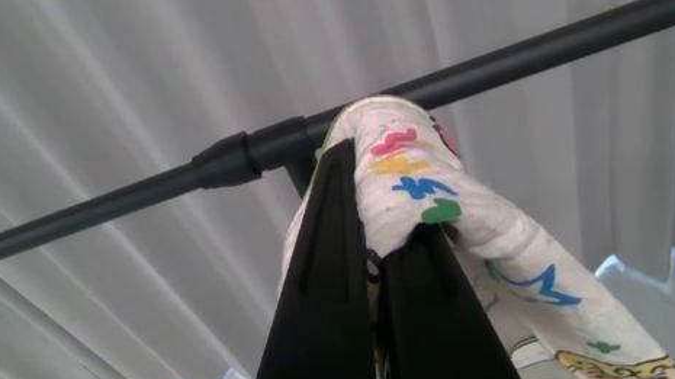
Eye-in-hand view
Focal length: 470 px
depth at the spot at (536, 89) = 98.9 centimeters
shallower of the spot at (39, 55) and the spot at (520, 118) = The spot at (39, 55)
the spot at (520, 118) ↔ the spot at (566, 18) distance = 22.9 centimeters
nearest to cam (the spot at (38, 32)|the spot at (137, 310)) = The spot at (38, 32)
which farther the spot at (34, 283) or the spot at (566, 18) = The spot at (34, 283)
